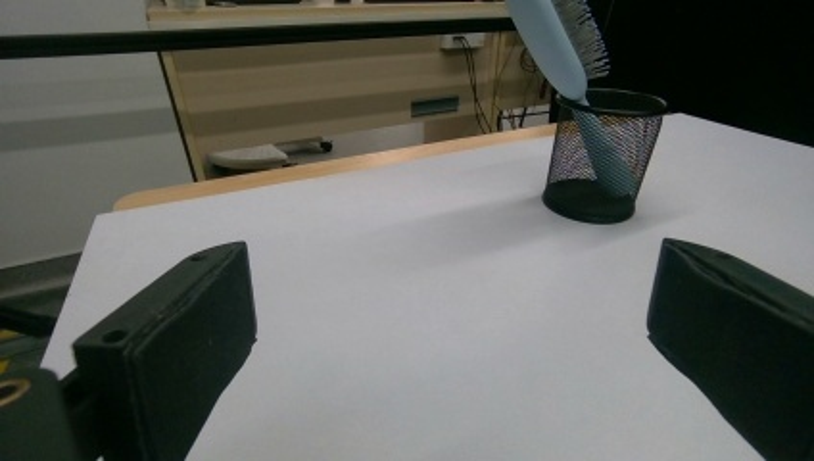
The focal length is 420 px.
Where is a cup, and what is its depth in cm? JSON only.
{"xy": [605, 137], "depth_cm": 32.7}
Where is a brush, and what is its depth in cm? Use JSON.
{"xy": [555, 24], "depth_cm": 28.5}
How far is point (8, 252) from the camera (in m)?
1.24
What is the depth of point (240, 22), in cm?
119.6
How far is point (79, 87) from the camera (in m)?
1.12
